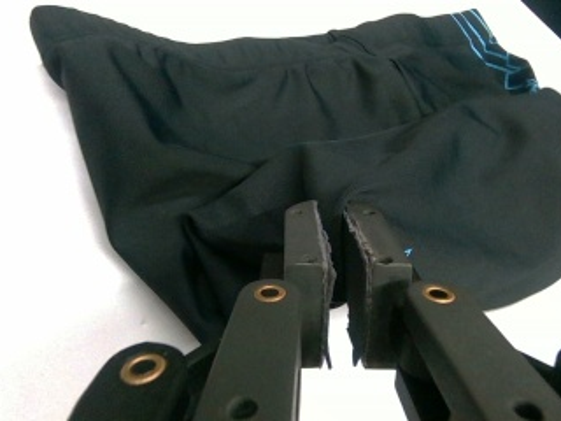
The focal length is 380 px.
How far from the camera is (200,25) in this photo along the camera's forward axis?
19.9 cm

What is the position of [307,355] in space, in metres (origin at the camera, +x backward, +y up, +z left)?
(-0.074, -0.028, -0.005)

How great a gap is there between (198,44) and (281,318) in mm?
151

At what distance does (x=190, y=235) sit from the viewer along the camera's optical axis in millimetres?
115

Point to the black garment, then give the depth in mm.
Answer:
[311,132], 172 mm

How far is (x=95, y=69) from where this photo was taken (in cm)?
11.7

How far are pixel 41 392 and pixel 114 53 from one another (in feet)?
0.332

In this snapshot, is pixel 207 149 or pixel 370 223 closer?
pixel 370 223

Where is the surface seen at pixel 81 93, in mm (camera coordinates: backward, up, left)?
(-114, 34, 59)

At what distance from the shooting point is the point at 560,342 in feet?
0.577

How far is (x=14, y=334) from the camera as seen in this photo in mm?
103

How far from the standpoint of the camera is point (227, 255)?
0.385ft

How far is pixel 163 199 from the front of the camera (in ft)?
0.394

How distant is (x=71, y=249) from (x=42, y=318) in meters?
0.021

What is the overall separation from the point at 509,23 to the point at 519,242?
36.6 centimetres

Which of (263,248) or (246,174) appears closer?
(263,248)

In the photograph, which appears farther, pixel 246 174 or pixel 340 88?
pixel 340 88

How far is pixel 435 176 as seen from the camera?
0.134 meters
